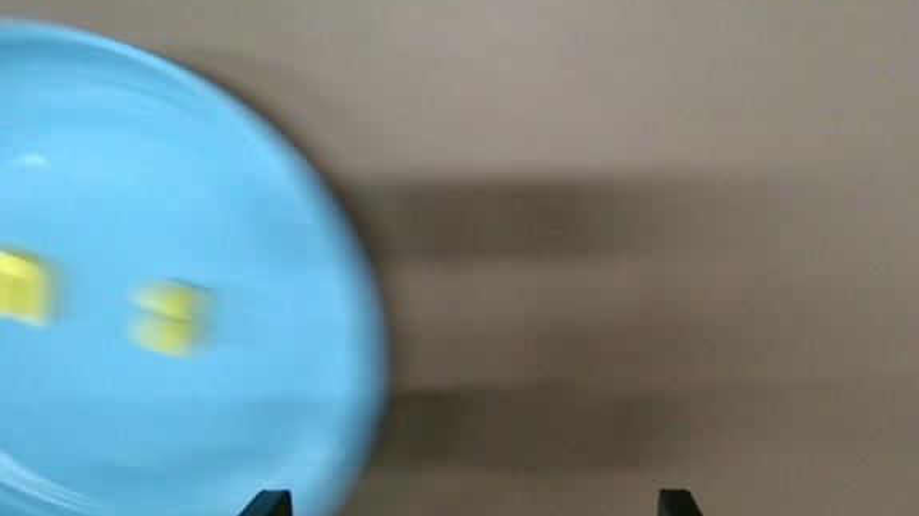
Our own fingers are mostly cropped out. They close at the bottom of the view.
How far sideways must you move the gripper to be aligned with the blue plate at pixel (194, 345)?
Left by 10.7 cm
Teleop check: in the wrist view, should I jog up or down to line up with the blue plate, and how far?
Up by 2.9 cm
